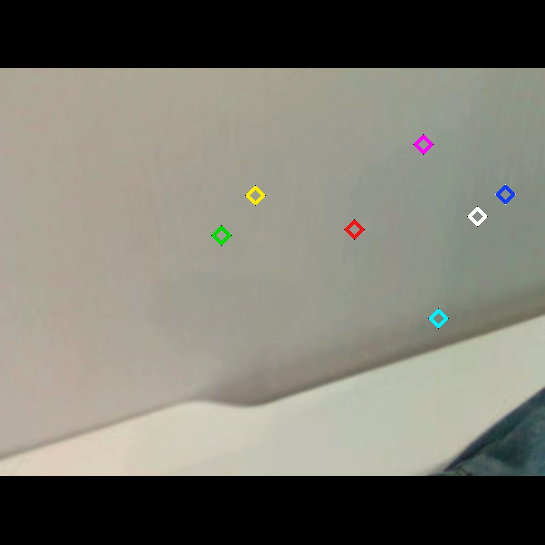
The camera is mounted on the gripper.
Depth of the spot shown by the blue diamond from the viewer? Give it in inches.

14.3 inches.

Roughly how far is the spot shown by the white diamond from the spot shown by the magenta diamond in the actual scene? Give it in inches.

3.4 inches.

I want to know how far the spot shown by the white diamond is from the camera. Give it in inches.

14.6 inches.

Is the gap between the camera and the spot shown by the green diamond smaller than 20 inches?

Yes.

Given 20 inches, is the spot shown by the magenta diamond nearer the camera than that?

Yes.

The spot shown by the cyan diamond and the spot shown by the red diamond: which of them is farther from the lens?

The spot shown by the cyan diamond.

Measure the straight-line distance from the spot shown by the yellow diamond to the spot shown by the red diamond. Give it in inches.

3.1 inches.

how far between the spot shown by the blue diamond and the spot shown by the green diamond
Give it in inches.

8.0 inches.

